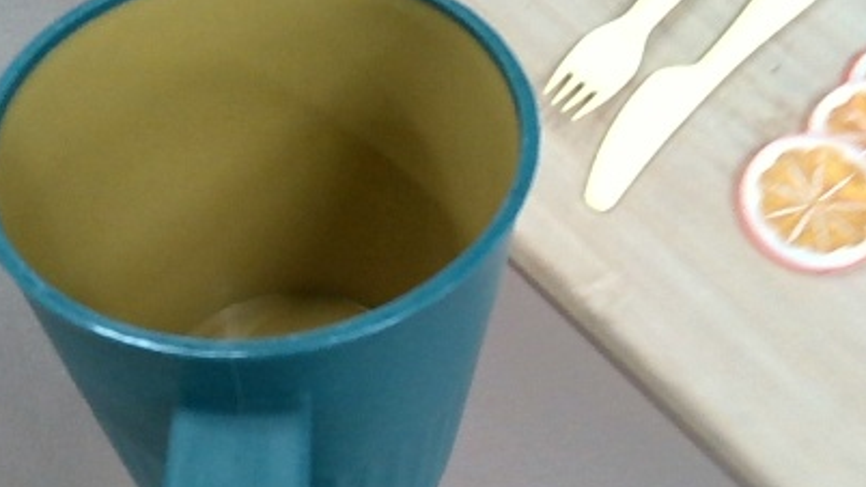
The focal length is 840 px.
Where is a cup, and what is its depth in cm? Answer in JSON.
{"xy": [253, 173], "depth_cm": 16.9}
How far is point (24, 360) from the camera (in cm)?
31.1
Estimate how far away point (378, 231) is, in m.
0.179
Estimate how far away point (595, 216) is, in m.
0.325
